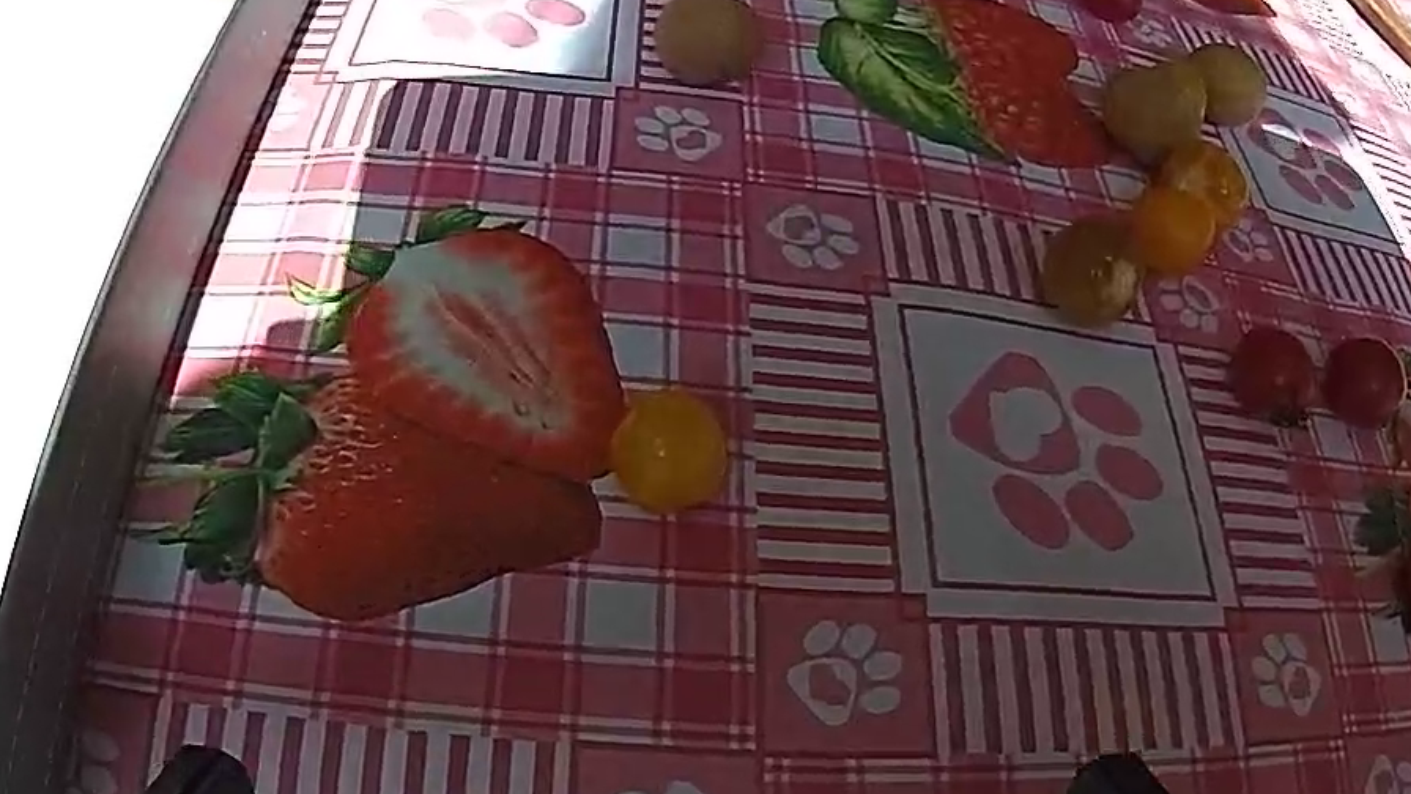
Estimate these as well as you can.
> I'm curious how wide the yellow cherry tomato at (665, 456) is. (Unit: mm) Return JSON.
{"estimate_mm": 19}
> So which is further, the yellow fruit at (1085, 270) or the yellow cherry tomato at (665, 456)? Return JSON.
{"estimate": "yellow fruit"}
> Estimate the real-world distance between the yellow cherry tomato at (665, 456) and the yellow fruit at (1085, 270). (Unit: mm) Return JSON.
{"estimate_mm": 100}
